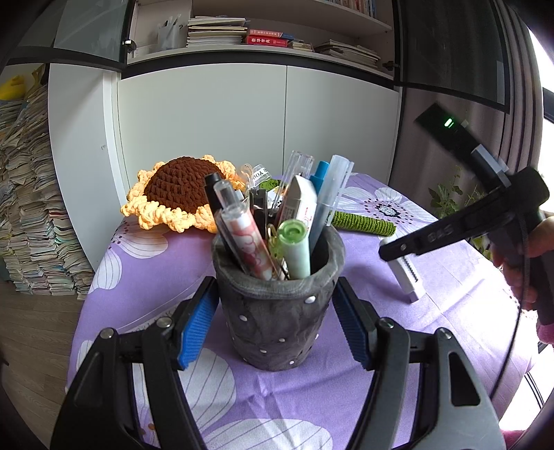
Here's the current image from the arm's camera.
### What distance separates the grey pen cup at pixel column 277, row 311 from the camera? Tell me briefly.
Looks like 8.7cm.

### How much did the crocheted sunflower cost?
The photo can't tell us what it cost.

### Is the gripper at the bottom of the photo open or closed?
The gripper is open.

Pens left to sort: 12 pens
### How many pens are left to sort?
12 pens

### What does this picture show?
A dark grey cup full of pens and markers stands on a purple floral tablecloth between black gripper fingers, with a crocheted sunflower behind it and a hand holding another black gripper device on the right.

